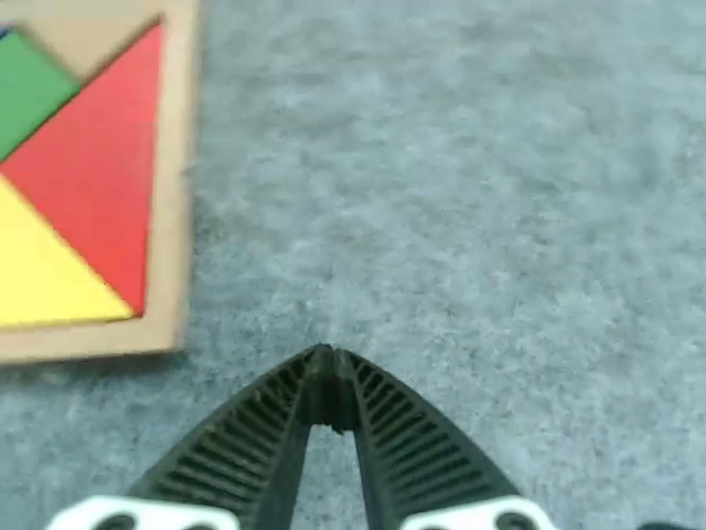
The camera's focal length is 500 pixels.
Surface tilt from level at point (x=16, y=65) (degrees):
2
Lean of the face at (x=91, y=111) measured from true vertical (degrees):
89
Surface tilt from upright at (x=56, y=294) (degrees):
89
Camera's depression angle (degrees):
76
